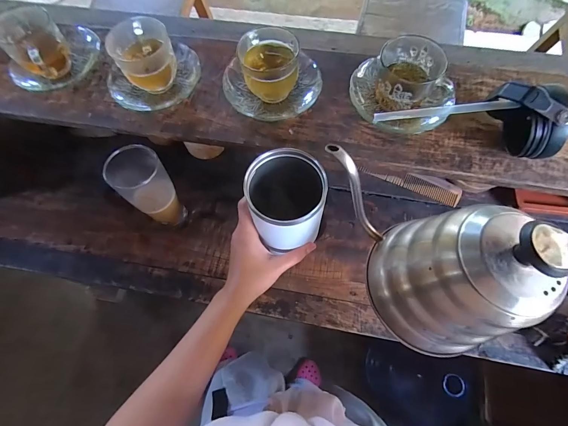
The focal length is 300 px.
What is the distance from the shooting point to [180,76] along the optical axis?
0.473 meters

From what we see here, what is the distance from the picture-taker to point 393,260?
292 millimetres

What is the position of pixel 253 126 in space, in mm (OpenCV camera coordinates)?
(-44, -125, 434)

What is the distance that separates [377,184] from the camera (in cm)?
56.2

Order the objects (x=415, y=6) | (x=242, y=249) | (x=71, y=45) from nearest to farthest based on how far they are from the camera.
(x=242, y=249) → (x=71, y=45) → (x=415, y=6)

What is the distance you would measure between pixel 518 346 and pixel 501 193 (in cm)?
25.0

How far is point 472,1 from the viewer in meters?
2.108

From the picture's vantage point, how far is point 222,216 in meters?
0.546

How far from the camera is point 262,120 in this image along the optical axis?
43.8cm

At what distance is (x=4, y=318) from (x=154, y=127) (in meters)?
1.637

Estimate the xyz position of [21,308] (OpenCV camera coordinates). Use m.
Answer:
(-1.277, 0.466, 1.467)

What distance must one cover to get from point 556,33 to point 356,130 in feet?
3.530

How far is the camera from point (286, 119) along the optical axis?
1.434 feet

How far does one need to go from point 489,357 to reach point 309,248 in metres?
0.331

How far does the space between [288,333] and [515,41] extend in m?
2.136

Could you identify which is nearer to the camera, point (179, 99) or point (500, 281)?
point (500, 281)

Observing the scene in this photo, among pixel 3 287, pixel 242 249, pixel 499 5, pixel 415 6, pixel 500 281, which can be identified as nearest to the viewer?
pixel 500 281

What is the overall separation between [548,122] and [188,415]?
51.4 cm

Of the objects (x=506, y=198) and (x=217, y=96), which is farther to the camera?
(x=506, y=198)

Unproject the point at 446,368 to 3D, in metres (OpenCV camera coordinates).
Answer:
(0.467, 0.447, 0.869)

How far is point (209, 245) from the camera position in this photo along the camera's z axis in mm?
523

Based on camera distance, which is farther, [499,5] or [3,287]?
[499,5]

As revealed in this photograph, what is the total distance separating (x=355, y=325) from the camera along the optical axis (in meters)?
0.467
